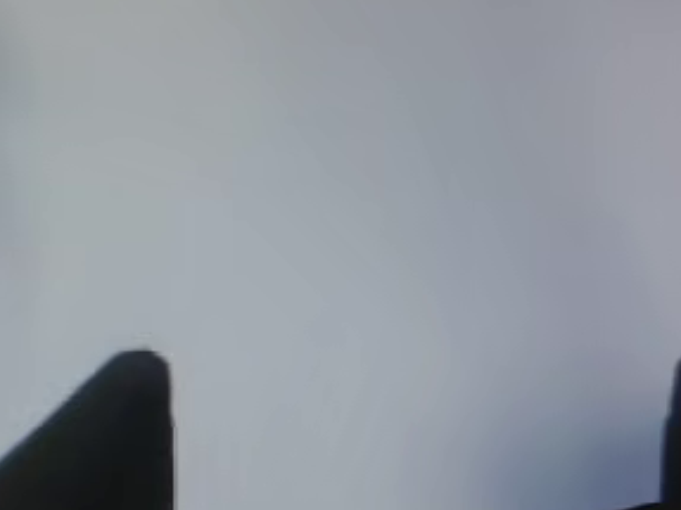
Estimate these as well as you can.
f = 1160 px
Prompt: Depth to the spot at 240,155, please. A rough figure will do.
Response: 16 in

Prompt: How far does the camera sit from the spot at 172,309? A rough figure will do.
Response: 16 in

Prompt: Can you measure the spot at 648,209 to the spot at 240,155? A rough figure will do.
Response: 6 in

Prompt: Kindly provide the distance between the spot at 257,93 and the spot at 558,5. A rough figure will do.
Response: 5 in

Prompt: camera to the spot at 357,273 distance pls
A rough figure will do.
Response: 16 in

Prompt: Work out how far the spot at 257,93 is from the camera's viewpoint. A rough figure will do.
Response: 16 in

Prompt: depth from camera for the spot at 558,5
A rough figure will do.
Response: 16 in

